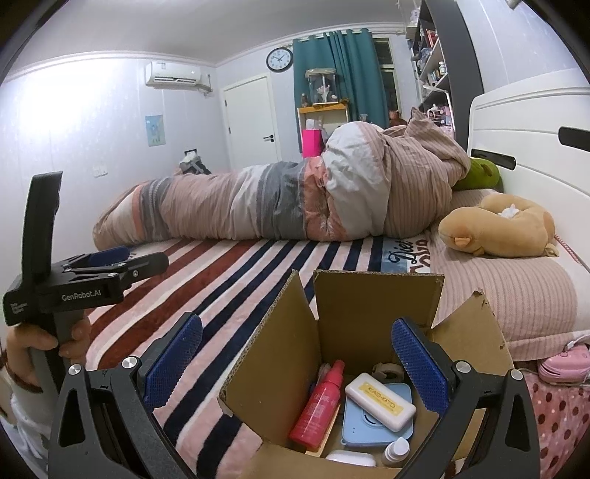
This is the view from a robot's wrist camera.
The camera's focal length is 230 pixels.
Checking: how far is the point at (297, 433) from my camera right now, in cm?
It's about 17.8 cm away.
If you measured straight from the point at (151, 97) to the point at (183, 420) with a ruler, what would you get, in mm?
Roughly 3200 mm.
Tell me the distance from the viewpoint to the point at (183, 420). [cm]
22.5 cm.
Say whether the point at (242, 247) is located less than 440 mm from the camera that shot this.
no
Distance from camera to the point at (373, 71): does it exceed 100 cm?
yes
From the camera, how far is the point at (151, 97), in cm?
Close to 192.3 cm.
